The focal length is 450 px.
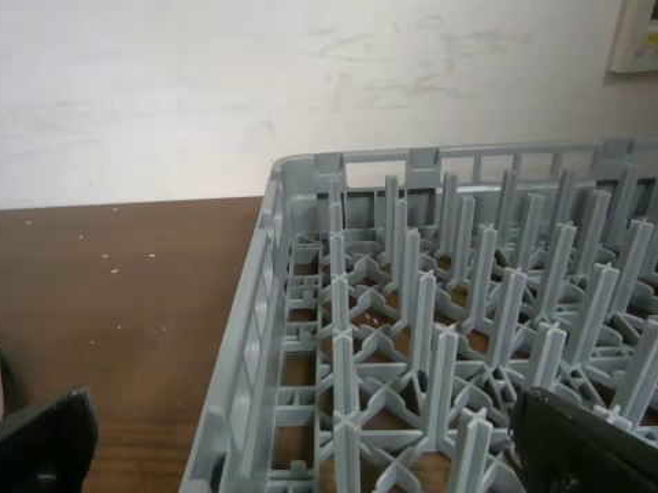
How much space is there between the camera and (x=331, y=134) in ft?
1.937

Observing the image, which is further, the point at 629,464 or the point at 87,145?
the point at 87,145

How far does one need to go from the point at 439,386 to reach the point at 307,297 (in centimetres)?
17.0

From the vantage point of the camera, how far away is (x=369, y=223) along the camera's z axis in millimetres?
494

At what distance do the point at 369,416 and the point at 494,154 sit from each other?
12.40 inches

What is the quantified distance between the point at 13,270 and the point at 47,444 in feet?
1.697

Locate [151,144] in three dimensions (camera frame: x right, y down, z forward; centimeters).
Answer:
(-24.3, -14.0, 59.3)

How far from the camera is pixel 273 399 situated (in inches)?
11.26

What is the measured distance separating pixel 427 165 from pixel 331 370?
250 mm

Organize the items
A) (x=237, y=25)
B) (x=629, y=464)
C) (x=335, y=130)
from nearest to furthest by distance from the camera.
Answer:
(x=629, y=464) → (x=237, y=25) → (x=335, y=130)

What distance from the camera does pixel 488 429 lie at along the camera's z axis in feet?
0.579

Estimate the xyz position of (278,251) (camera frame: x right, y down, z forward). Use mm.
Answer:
(-43, 4, 377)

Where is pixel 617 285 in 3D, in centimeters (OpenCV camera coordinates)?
(21.7, 2.9, 34.5)

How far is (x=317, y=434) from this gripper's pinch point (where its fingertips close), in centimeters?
18.6

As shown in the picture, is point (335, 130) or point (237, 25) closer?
point (237, 25)

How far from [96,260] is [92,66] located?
0.253 meters

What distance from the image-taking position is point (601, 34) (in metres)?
0.539

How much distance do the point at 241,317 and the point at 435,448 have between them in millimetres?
141

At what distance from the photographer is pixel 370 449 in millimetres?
251

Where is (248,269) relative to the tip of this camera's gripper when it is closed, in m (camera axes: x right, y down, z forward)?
(-0.045, -0.020, 0.184)

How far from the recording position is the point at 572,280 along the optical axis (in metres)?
0.396

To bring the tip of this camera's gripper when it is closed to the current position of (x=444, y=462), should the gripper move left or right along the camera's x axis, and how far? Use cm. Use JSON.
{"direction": "right", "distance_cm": 7.3}

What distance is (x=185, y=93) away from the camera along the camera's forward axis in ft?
1.847

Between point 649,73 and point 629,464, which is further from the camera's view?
point 649,73

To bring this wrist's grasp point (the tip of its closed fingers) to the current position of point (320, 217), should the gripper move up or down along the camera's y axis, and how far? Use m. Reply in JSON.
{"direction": "up", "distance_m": 0.066}

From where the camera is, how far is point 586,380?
0.294m

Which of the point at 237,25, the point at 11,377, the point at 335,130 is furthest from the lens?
the point at 335,130
